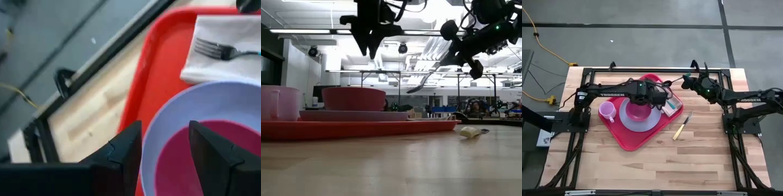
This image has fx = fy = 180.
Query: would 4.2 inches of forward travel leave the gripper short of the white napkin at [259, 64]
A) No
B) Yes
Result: B
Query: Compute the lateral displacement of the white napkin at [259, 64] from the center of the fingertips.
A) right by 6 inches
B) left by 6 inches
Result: A
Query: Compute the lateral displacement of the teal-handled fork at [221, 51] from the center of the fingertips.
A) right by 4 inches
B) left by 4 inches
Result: A
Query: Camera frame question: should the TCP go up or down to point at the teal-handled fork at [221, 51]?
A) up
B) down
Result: A
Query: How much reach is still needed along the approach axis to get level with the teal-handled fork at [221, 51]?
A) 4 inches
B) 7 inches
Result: B
